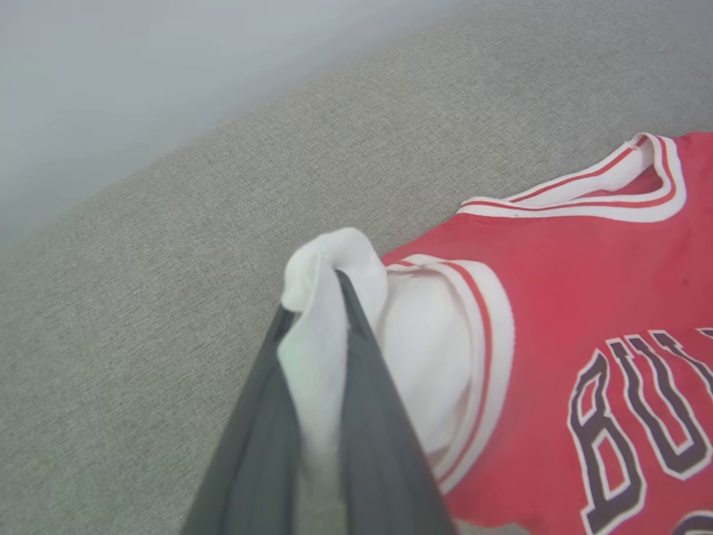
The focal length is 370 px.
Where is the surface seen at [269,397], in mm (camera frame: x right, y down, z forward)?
(-16, 23, 65)

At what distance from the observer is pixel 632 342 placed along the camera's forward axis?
18.1 centimetres

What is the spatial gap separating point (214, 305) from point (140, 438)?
0.079 m

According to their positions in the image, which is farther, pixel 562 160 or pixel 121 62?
pixel 121 62

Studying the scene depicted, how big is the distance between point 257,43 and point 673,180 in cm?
38.7

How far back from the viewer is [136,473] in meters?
0.180

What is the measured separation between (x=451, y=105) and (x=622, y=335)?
19.7 cm

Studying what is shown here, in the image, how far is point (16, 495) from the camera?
17.4 centimetres

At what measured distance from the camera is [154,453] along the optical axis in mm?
184

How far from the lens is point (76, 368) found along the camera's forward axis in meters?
0.200

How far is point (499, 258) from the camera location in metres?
0.202

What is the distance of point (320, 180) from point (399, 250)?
7.7 cm

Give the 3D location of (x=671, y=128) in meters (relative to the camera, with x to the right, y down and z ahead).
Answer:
(0.244, -0.107, 0.278)

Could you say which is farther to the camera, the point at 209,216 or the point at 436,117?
the point at 436,117

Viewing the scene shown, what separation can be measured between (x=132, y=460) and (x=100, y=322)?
0.083 metres

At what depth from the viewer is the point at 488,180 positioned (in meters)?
0.252

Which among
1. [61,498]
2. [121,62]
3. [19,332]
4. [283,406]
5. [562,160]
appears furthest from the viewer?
[121,62]

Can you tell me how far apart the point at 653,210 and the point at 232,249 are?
0.833ft

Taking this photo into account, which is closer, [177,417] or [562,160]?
[177,417]

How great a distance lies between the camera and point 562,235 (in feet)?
0.687

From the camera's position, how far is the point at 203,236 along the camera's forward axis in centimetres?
23.5

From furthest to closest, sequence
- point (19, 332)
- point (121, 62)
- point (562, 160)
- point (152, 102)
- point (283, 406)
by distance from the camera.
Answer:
point (152, 102) > point (121, 62) > point (562, 160) > point (19, 332) > point (283, 406)

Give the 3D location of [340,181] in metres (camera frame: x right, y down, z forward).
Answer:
(-0.011, -0.060, 0.252)
